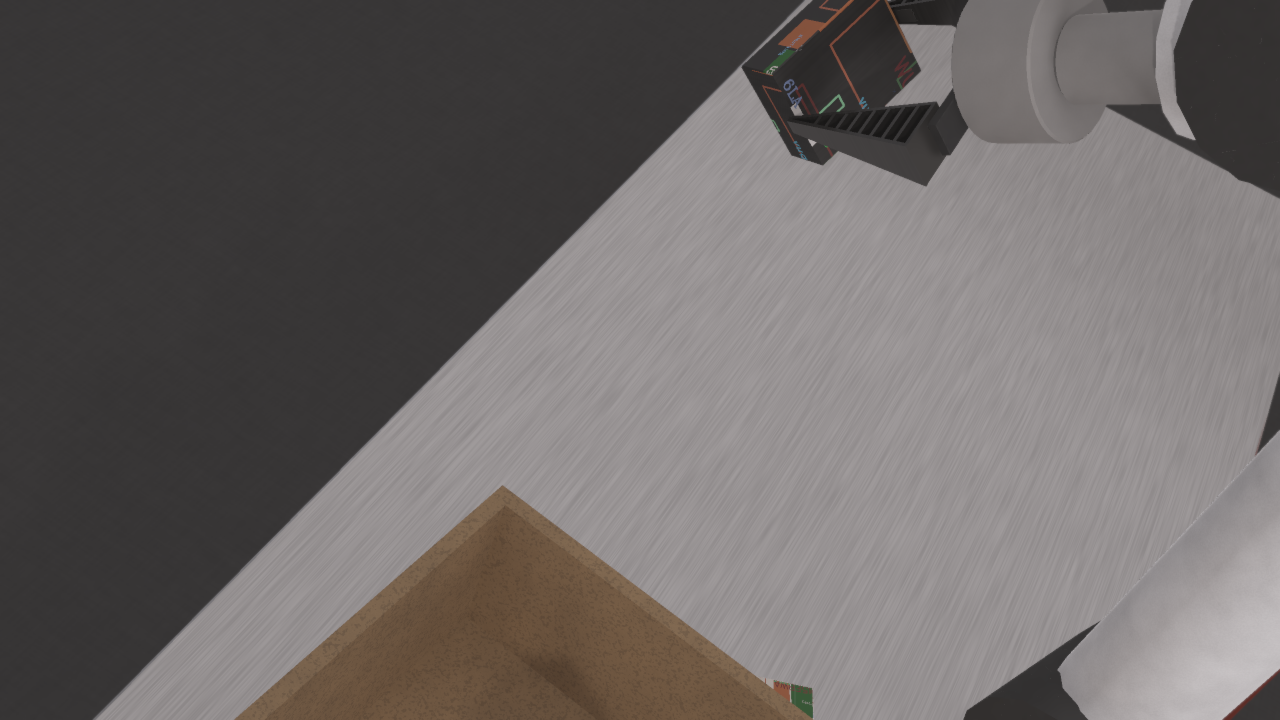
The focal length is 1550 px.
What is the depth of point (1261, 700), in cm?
227.6
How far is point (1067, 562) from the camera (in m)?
1.194
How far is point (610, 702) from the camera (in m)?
0.958
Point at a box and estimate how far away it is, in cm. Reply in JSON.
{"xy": [830, 66], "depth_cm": 87.4}
